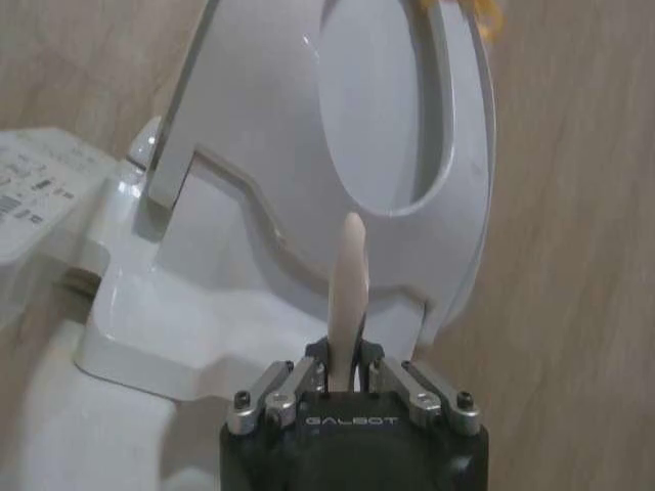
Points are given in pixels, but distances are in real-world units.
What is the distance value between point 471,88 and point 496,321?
0.402 meters

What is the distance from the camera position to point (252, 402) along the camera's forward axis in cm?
12.4

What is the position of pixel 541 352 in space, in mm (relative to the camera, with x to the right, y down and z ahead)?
(401, 142, 614)

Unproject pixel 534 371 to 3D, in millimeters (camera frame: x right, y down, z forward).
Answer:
(387, 169, 613)

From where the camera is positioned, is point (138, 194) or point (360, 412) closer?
point (360, 412)

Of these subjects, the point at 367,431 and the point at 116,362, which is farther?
the point at 116,362

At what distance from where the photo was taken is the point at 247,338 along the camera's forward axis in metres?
0.317

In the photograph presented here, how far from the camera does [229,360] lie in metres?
0.297

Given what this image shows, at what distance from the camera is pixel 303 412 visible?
12.3 cm

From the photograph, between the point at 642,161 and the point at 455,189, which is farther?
the point at 642,161

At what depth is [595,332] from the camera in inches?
21.86

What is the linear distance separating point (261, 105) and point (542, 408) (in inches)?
24.02

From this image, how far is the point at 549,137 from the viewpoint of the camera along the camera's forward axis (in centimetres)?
74.0

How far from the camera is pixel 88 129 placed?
20.40 inches

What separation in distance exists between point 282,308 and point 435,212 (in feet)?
0.666

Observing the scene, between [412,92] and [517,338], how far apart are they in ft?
1.426

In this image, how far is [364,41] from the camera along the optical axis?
1.437 ft

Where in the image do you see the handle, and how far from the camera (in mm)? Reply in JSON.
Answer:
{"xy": [348, 293], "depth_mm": 177}
